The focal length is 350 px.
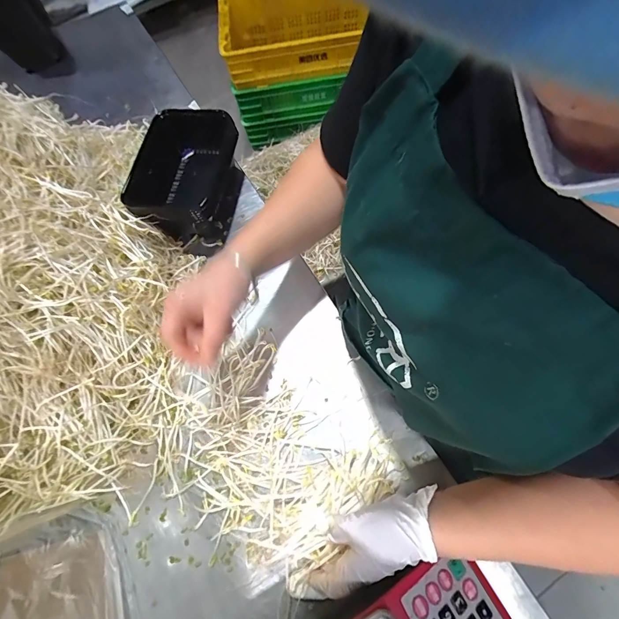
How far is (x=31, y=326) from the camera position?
1.294 feet

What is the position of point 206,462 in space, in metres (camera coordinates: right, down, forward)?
(-0.119, 0.177, 0.405)

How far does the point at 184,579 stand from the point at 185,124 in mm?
595

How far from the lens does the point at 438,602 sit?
11.55 inches

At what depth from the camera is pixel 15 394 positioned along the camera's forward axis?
1.343 ft

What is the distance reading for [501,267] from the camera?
190 millimetres

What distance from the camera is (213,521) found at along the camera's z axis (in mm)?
382

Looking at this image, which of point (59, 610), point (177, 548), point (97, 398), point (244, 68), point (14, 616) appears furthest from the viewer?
point (244, 68)

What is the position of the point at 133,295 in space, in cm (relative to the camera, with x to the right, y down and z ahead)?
(-22.0, -1.8, 43.9)

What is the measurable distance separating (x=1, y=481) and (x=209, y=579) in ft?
0.885

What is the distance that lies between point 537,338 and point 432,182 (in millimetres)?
101

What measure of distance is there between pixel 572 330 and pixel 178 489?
0.407 metres

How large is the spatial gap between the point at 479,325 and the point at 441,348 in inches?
1.21

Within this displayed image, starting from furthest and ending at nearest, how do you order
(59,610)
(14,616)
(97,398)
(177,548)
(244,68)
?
(244,68) > (97,398) > (177,548) > (59,610) > (14,616)

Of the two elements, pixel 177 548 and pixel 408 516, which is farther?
pixel 177 548

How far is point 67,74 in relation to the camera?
2.562ft

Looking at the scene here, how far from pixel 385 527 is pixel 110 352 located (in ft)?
1.164

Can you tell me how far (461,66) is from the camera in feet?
0.618

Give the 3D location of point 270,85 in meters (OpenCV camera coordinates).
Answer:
(-0.141, -0.811, 1.271)

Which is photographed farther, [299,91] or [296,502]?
[299,91]

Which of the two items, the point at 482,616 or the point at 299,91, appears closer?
the point at 482,616

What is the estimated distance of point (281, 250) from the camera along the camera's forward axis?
1.176 feet

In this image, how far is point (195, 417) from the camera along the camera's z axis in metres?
0.425
